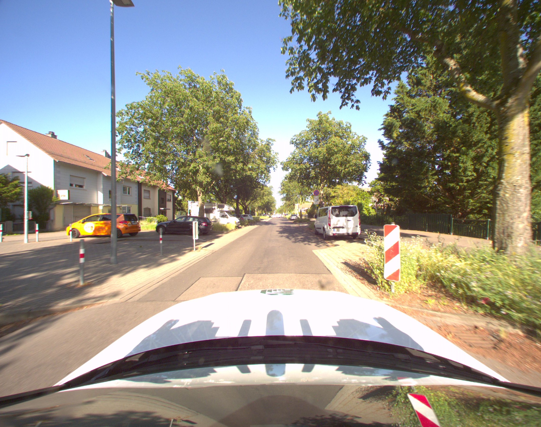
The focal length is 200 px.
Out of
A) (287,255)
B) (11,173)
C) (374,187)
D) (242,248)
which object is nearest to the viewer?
(287,255)

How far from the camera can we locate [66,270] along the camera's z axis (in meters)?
5.69

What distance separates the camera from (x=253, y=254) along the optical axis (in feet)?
25.6

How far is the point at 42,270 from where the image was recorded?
18.6 feet

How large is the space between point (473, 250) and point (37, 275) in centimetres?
1019

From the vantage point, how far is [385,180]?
1482 centimetres

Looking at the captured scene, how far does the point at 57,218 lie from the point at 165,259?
20.8m

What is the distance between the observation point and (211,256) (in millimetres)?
7535

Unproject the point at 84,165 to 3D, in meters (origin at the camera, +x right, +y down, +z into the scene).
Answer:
(-20.83, -5.08, 22.23)

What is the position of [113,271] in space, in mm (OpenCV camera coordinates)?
(-4419, 1607, 5544)

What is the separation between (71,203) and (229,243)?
20.7 meters

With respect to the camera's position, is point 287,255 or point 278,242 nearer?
point 287,255

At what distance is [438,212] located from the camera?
12901 mm

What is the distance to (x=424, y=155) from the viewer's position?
36.2 ft

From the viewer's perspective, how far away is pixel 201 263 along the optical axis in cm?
653

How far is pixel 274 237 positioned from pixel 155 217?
1114 inches

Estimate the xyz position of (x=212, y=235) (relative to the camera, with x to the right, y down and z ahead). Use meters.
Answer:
(-4.67, 1.75, 15.29)

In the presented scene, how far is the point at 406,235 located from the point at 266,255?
9.25 m

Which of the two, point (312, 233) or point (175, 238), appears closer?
point (175, 238)

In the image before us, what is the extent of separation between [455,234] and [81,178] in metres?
30.7

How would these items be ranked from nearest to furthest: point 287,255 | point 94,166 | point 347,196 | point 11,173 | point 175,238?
point 287,255, point 175,238, point 11,173, point 94,166, point 347,196

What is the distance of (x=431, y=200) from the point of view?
14.7 m

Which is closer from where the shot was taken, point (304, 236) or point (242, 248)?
point (242, 248)
